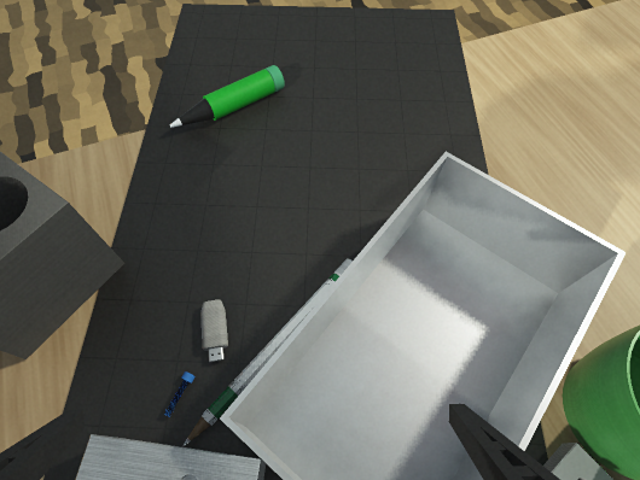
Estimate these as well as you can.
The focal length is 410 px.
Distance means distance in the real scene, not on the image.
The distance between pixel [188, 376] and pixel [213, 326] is 1.1 in.
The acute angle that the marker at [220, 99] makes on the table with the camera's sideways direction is 35°.
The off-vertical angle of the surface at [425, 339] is 90°.
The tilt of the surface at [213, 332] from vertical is 90°.
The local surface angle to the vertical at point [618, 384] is 0°.
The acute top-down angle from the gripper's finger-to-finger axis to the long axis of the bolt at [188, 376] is 65°.
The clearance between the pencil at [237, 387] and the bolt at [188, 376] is 0.5 in.
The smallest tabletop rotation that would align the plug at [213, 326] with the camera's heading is 14°.
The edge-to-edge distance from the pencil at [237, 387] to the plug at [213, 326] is 0.5 in.
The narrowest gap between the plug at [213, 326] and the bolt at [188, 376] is 0.4 in.
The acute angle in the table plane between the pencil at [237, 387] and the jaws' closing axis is 48°.
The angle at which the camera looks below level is 62°.
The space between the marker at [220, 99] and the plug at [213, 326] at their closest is 5.4 in.
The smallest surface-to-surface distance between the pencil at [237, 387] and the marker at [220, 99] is 5.7 in.
